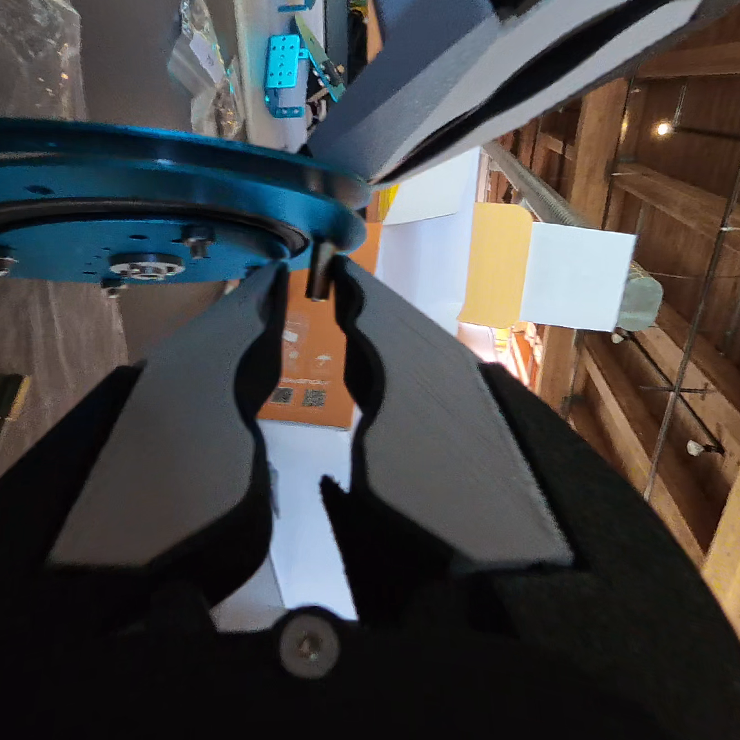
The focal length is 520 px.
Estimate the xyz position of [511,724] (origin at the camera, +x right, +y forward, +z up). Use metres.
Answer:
(0.012, 0.051, -0.031)

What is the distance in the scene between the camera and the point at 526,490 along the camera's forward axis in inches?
3.02

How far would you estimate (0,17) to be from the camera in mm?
139

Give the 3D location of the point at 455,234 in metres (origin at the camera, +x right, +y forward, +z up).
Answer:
(0.140, 0.881, 0.235)

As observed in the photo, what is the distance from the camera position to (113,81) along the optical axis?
7.73 inches

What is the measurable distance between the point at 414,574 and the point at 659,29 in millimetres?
137

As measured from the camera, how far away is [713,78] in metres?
4.80

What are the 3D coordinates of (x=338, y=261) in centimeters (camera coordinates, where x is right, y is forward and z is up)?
(-0.8, 12.8, 2.8)

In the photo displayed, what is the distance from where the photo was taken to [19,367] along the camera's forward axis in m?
0.17

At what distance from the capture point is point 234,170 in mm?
89

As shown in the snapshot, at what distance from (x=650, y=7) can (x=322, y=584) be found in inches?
21.67

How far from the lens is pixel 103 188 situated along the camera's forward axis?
87mm

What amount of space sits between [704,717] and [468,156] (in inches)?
27.81

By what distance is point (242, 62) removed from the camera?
0.33 meters

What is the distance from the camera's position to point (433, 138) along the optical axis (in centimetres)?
12.9

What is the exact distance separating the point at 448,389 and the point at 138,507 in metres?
0.05
